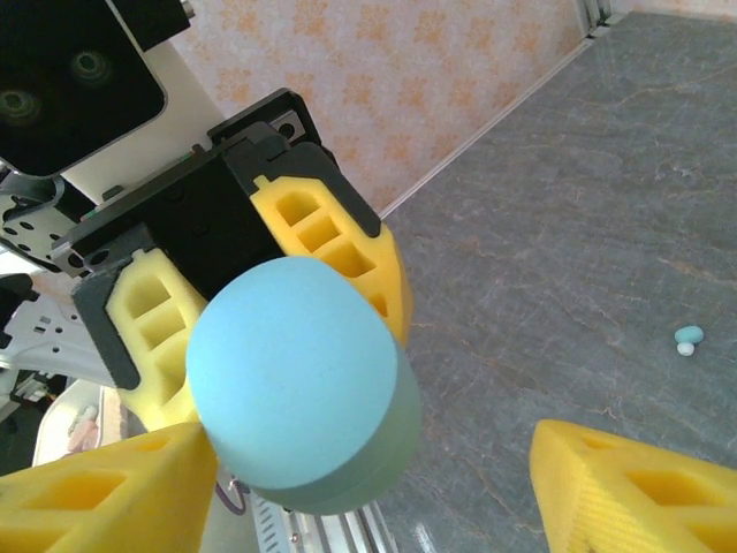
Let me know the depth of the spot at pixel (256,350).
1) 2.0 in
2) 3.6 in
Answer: 2
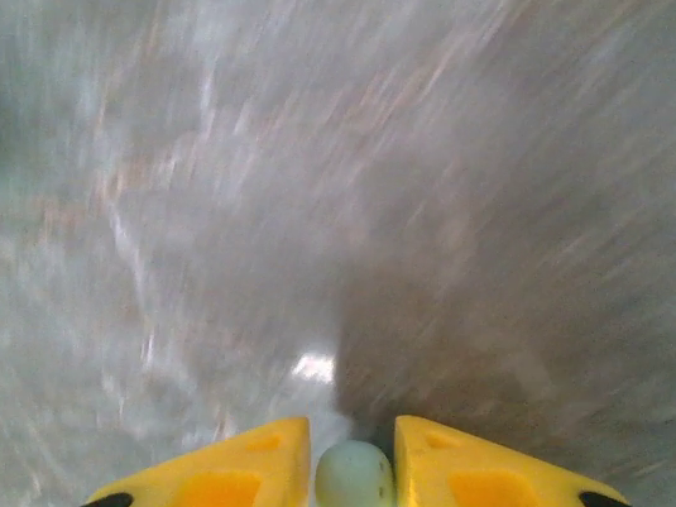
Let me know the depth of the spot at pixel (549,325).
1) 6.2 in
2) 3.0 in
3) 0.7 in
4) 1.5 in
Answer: 2
